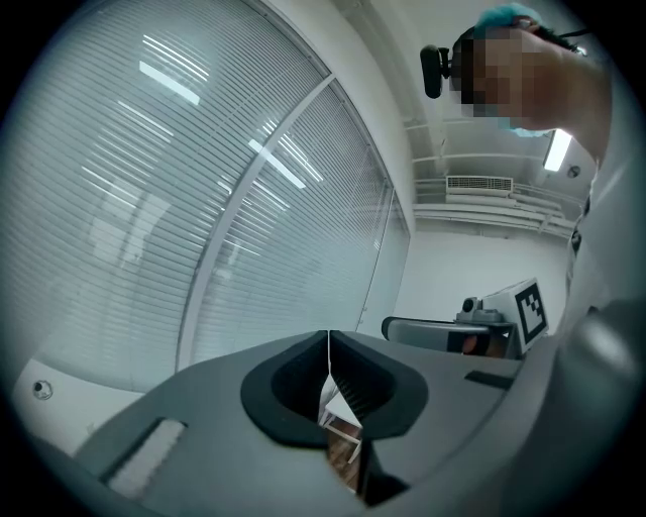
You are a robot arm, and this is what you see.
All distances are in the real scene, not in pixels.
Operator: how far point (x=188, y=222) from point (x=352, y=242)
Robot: ~0.803 m
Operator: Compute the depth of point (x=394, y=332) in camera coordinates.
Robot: ~0.129 m
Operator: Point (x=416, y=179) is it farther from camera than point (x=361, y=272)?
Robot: Yes
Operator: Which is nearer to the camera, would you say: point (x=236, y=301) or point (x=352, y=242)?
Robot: Point (x=236, y=301)
